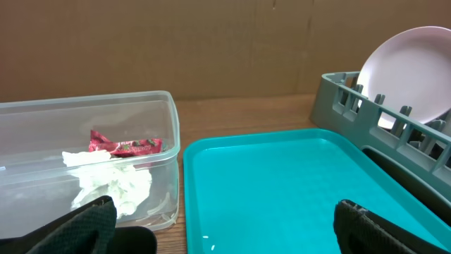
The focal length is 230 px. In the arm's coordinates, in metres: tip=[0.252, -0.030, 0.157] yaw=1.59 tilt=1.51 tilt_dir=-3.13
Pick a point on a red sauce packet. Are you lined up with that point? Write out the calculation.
Red sauce packet: pixel (124, 149)
Going straight down, the gripper lands: below the image
Offset right in the image ≈ -0.149 m
Offset up in the image ≈ 0.216 m
Image right, in the arm's axes = (cos(yaw), sin(yaw)) = (cos(1.59), sin(1.59)) = (-0.019, 1.000)
Image up, in the arm's axes = (-sin(yaw), cos(yaw)) = (-1.000, -0.019)
Move = offset right × image right + offset up × image up = -0.149 × (-0.019, 1.000) + 0.216 × (-1.000, -0.019) = (-0.213, -0.153) m
Target = tip + move = (0.252, -0.030) + (-0.213, -0.153) = (0.039, -0.183) m
Distance to move = √((-0.213)² + (-0.153)²) = 0.262 m
Lined up (within 0.02 m)? 0.262 ≥ 0.02, so no
